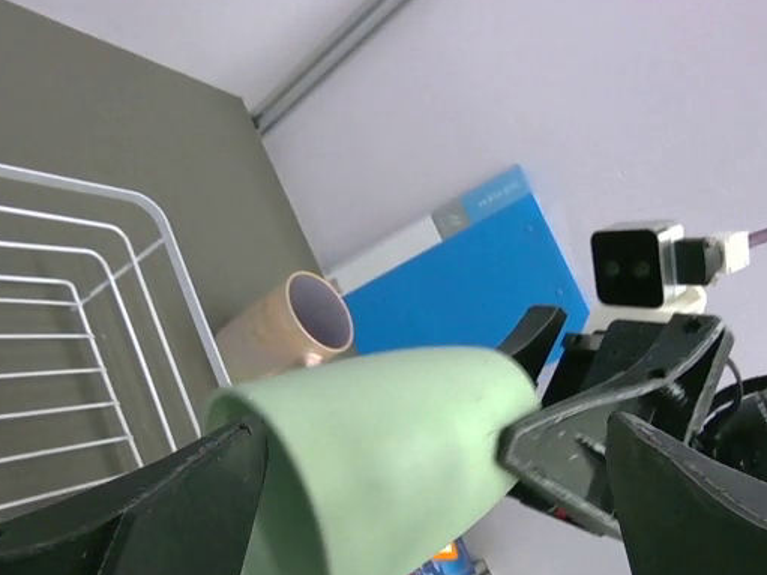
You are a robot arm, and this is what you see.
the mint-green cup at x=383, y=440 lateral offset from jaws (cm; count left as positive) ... +1.4
